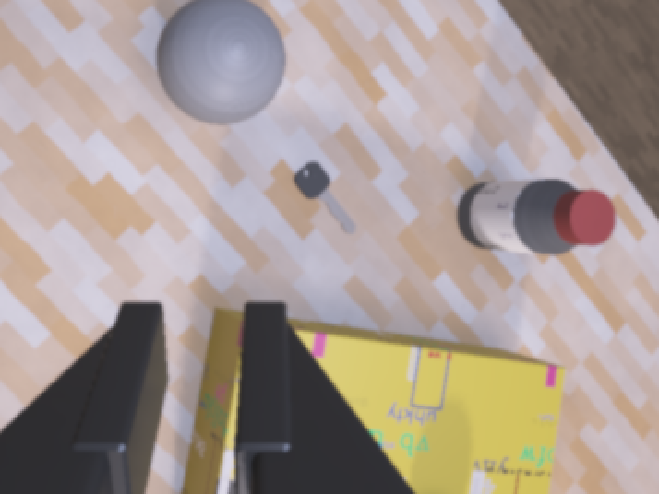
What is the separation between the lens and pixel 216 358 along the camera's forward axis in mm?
397

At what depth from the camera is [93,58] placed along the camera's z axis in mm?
384

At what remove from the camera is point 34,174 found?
0.38 m

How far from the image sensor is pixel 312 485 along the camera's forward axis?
0.246ft

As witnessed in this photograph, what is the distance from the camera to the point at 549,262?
512 millimetres

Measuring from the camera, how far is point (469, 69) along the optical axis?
1.575ft

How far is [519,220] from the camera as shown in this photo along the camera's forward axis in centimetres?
42.4

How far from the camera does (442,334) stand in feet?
1.58

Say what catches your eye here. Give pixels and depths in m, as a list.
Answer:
- bottle (534, 216): 0.417 m
- ball (220, 59): 0.345 m
- key (320, 190): 0.438 m
- box (425, 423): 0.407 m
